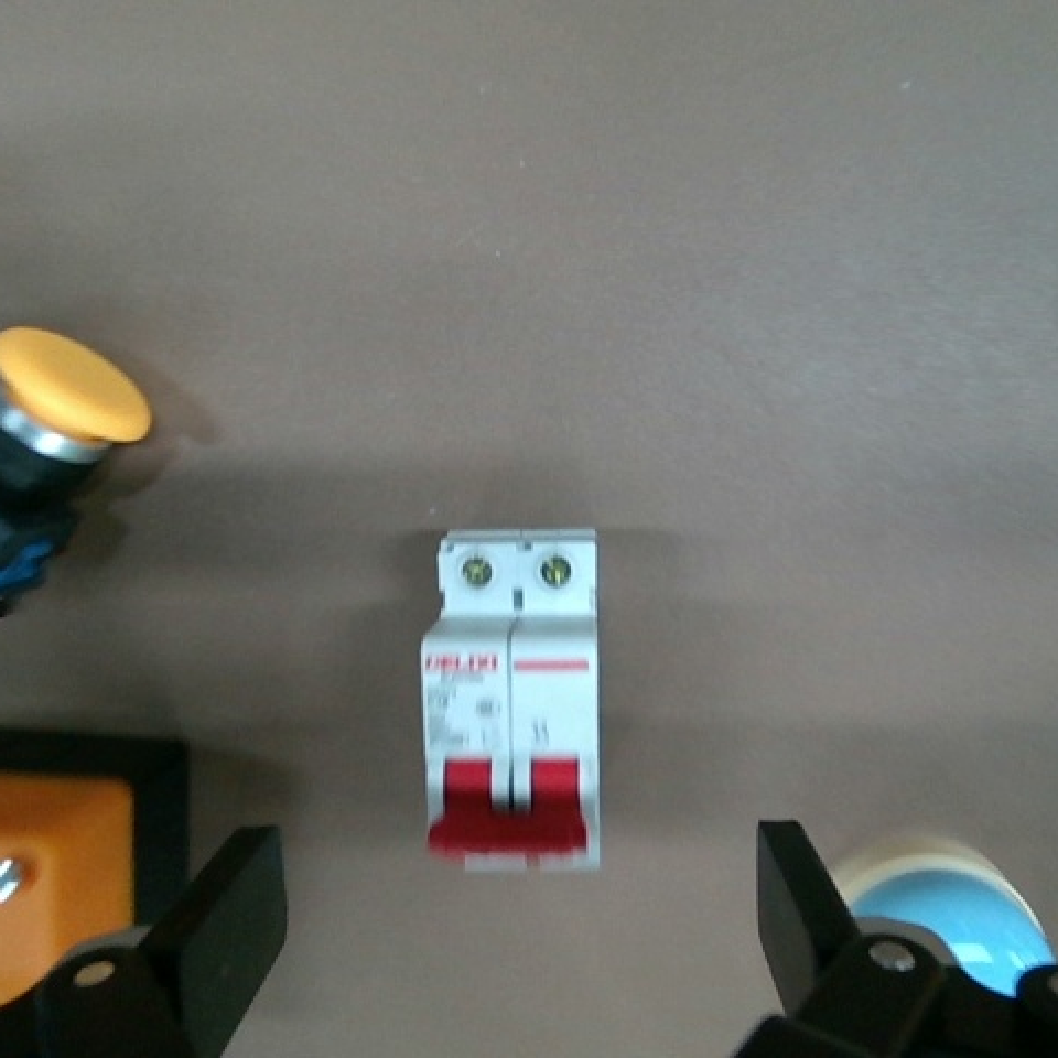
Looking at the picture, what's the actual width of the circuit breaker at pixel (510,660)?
Approximately 3.5 cm.
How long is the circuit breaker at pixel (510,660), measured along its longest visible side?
Approximately 7.2 cm.
